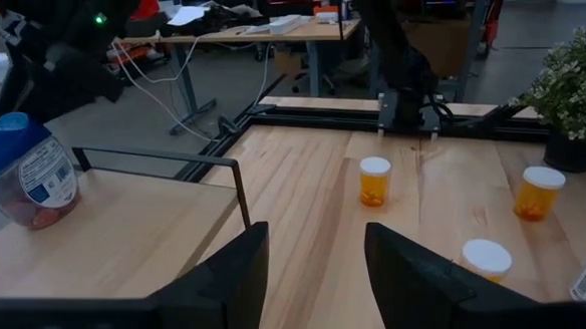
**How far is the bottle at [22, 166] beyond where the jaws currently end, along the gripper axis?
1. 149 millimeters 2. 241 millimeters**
1

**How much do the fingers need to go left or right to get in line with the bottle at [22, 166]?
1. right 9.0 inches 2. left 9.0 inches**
2

